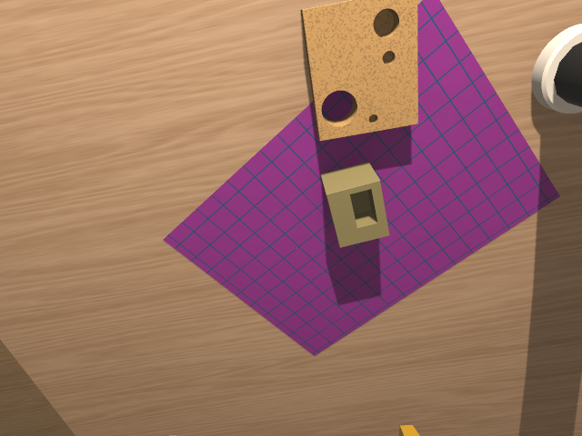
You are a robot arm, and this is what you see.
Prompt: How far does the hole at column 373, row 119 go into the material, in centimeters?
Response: 1.1

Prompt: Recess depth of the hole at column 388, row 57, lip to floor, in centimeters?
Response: 1.0

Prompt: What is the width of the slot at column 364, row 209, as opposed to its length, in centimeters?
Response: 2.4

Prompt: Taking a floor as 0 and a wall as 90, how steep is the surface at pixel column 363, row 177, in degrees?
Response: 90

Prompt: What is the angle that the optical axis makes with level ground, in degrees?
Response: 61

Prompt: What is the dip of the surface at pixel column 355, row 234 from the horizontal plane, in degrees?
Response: 0

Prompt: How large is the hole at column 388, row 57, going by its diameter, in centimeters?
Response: 1.3

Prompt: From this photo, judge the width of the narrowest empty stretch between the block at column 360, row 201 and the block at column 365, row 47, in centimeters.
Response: 4.4

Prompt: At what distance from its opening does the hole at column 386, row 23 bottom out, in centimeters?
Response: 2.0

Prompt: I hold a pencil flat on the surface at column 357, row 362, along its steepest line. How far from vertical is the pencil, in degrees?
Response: 90

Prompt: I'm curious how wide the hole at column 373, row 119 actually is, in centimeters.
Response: 1.0

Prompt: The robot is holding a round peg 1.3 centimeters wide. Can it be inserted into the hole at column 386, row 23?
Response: yep

